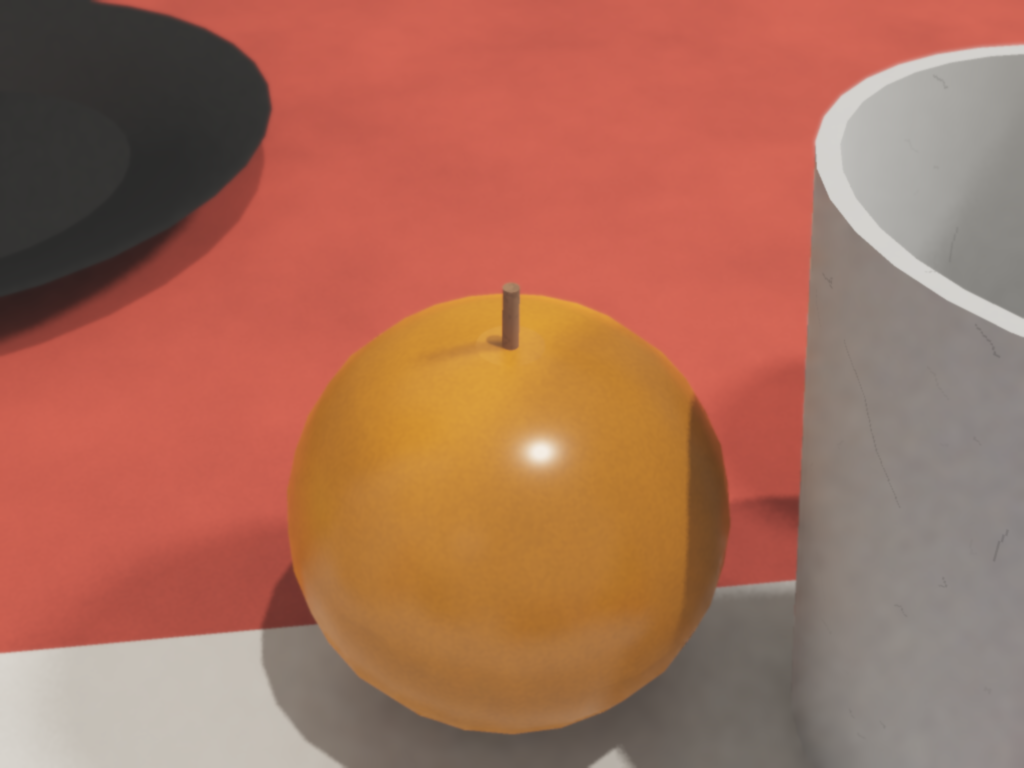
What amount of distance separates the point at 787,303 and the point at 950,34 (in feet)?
0.661

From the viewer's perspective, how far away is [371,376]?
0.585 feet

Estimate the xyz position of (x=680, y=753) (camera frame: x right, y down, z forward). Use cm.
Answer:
(2.8, 6.1, 19.8)

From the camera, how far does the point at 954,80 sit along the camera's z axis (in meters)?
0.170

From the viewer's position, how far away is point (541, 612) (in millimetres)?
163

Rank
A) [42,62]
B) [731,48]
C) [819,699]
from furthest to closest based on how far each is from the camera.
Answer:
[731,48] > [42,62] > [819,699]

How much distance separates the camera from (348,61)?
422 mm

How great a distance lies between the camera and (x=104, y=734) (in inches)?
7.88

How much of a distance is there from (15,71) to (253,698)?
0.273 m

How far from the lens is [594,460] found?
16.5 centimetres

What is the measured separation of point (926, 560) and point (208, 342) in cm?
19.3

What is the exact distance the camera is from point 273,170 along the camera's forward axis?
359mm

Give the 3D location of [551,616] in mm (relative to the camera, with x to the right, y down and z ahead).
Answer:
(5, 32, 164)

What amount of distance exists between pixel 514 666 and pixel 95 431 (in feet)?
0.450

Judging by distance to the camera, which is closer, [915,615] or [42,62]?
[915,615]

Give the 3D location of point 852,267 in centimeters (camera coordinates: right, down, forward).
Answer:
(3.8, -1.3, 13.5)

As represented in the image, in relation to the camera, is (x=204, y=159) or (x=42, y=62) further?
(x=42, y=62)

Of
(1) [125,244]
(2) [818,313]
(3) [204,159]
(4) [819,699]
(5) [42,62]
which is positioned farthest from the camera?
(5) [42,62]

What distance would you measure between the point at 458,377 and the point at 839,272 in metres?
0.057

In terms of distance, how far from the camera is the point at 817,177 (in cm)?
14.3

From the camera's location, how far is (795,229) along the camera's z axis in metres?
0.335

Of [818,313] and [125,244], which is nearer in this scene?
[818,313]

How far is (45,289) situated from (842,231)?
233 mm
